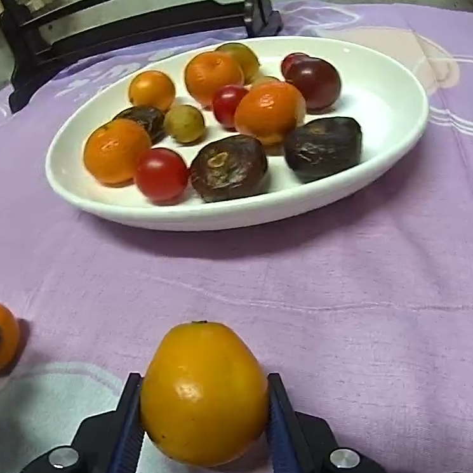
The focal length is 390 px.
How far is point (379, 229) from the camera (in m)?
0.173
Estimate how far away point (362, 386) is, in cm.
13.1
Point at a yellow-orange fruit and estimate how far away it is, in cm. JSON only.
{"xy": [203, 402], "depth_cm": 9.9}
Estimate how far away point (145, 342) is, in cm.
16.7
